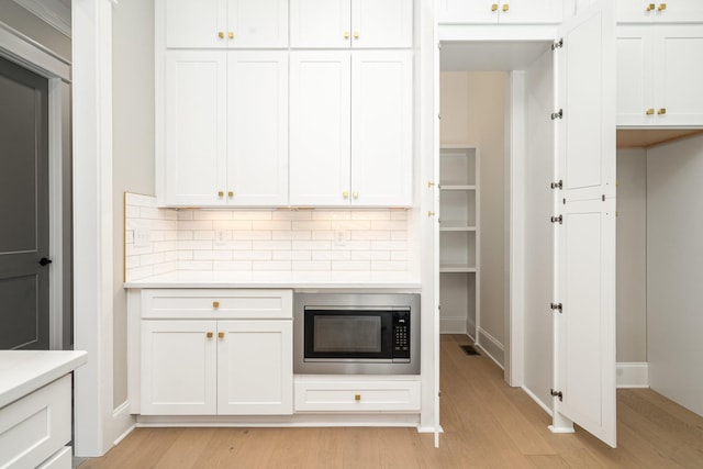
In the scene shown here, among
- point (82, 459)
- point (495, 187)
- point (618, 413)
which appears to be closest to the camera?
point (82, 459)

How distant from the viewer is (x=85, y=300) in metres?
2.22

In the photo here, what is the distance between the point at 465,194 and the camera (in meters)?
4.70

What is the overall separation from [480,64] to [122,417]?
3356 mm

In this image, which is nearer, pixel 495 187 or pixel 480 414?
pixel 480 414

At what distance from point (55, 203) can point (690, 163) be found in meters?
4.85

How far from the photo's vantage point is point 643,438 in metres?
2.40

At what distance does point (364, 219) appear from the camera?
3131mm

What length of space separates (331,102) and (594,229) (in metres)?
1.82

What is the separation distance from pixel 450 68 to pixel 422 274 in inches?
64.0

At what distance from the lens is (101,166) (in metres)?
2.25

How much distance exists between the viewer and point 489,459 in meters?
2.19

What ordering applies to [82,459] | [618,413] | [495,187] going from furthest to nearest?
[495,187]
[618,413]
[82,459]

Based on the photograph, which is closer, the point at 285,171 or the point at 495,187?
the point at 285,171

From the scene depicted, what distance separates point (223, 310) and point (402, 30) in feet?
7.25

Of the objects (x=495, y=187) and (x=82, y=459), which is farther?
(x=495, y=187)

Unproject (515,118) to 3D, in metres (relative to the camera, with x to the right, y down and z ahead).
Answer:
(1.28, -0.91, 3.15)

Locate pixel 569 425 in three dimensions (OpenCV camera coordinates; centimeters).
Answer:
(134, 118, 250)

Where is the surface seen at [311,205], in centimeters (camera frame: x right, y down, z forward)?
(-28, -20, 284)

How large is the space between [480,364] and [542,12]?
2870 millimetres

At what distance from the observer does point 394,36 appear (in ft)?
9.12

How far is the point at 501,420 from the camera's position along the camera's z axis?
2645mm

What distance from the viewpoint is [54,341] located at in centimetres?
341
